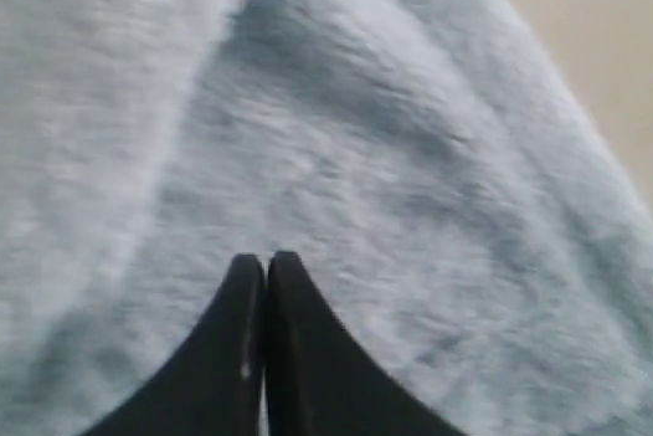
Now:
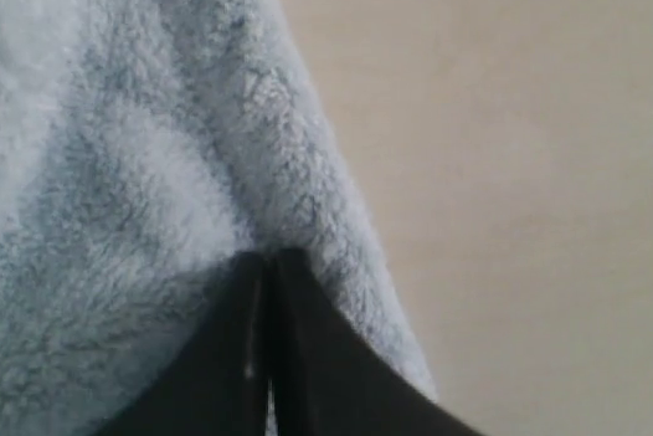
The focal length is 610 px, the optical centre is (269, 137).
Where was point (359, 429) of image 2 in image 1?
on the gripper
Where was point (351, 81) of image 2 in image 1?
out of view
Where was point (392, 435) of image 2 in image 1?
on the gripper
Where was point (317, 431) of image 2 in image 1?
on the gripper
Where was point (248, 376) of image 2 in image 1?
on the gripper
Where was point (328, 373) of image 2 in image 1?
on the gripper
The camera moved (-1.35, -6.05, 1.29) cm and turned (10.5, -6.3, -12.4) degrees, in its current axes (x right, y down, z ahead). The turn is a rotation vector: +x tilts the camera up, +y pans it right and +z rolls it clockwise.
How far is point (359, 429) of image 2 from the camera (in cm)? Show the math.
In image 1: it moves with the camera, so can't triangulate
Estimated depth ≈ 6.4 cm
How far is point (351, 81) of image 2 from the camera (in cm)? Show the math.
In image 1: out of view, so can't triangulate
Estimated depth ≈ 11.6 cm
